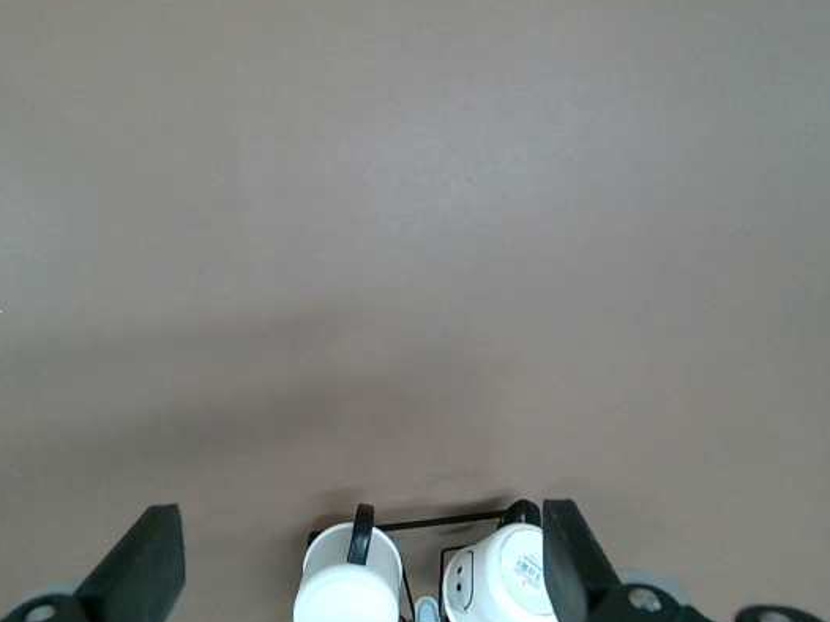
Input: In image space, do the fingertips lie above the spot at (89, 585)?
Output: Yes
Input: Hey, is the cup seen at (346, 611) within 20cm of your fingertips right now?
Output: No
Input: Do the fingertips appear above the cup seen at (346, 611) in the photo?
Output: Yes
